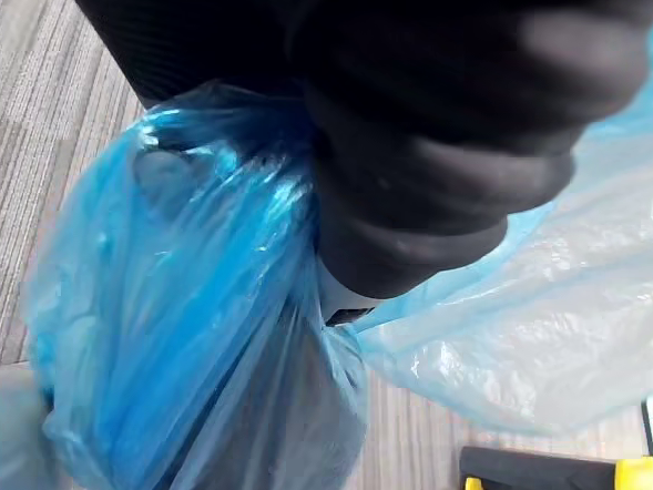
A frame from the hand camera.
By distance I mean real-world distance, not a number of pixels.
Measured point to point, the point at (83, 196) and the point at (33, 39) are 68.1 cm apart.
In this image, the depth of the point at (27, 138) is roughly 51.1 cm.
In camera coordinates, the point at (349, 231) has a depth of 6.9 cm.
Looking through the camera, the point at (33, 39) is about 54.3 cm away.
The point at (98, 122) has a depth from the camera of 57.5 cm.
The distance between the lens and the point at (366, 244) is 6.9 cm.
